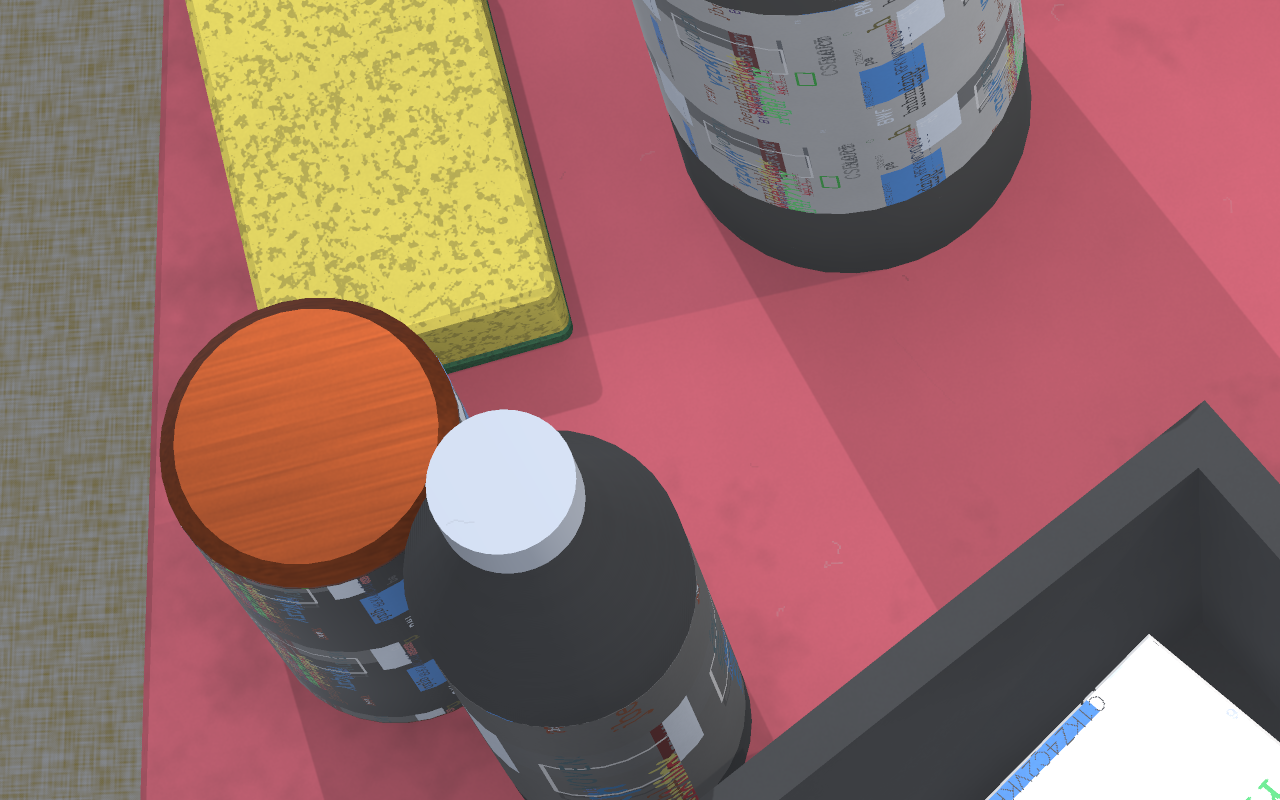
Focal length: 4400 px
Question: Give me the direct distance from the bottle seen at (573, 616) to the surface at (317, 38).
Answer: 234 millimeters

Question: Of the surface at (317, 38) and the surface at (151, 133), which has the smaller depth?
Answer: The surface at (317, 38)

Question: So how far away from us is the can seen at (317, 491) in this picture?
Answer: 940 millimeters

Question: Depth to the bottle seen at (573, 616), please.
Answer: 891 millimeters

